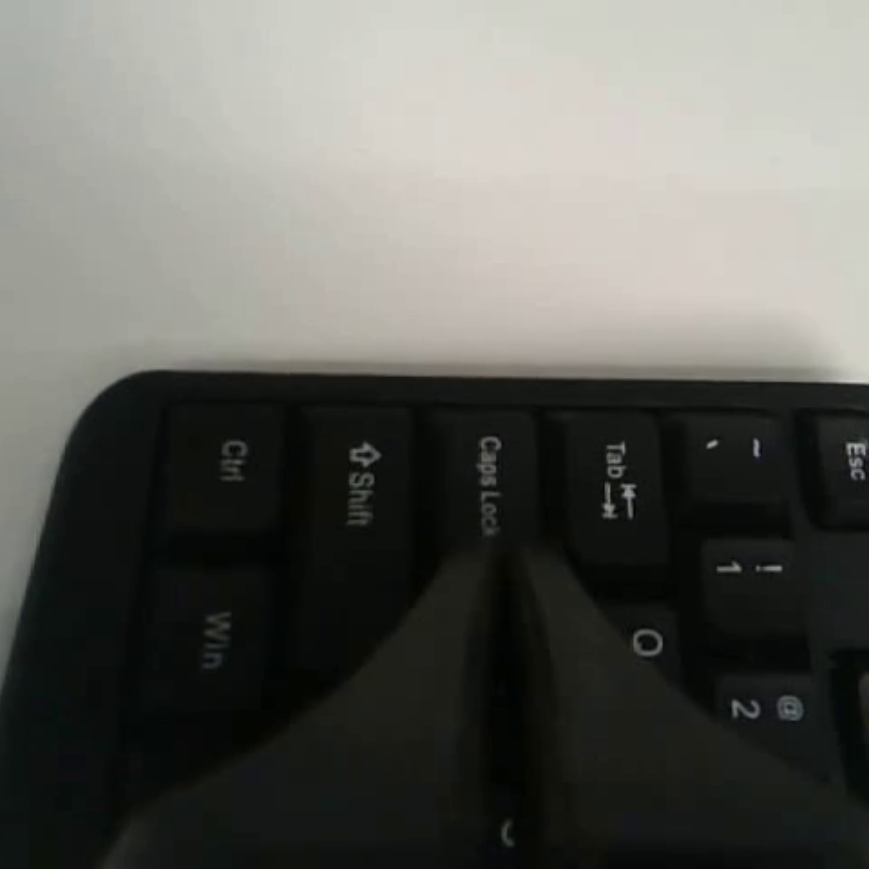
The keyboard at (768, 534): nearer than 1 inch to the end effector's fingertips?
no
